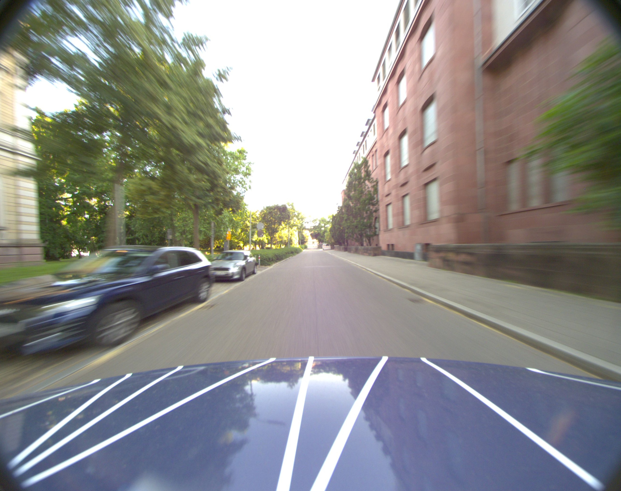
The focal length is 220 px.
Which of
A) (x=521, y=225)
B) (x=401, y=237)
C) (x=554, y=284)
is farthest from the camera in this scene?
(x=401, y=237)

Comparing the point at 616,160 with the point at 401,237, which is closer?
the point at 616,160

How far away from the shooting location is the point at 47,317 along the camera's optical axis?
2944mm

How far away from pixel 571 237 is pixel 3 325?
13524 millimetres

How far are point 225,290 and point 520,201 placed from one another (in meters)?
12.9

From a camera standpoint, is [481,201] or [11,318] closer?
[11,318]

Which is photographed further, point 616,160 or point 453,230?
point 453,230

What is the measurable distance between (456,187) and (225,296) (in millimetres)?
11192

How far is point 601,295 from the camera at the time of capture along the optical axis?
172 inches

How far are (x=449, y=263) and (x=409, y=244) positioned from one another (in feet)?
20.4

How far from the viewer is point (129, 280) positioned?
4263mm

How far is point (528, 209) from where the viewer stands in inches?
360

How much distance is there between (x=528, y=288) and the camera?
5915 millimetres

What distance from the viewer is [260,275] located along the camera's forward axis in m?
13.3

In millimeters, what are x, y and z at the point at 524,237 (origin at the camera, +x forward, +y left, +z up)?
(8975, -8751, 426)

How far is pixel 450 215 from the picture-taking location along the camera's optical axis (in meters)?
10.6

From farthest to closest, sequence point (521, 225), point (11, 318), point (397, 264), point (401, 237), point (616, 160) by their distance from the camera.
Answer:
1. point (401, 237)
2. point (397, 264)
3. point (521, 225)
4. point (616, 160)
5. point (11, 318)

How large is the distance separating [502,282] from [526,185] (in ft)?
18.0

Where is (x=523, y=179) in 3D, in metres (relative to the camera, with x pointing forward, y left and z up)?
(9.16, -8.88, 2.87)

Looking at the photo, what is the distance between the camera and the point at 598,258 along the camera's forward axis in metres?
4.44

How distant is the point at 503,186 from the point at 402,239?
6902 millimetres

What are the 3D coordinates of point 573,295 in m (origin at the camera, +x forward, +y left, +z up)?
(4.88, -5.86, -1.06)

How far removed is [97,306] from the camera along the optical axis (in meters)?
3.31
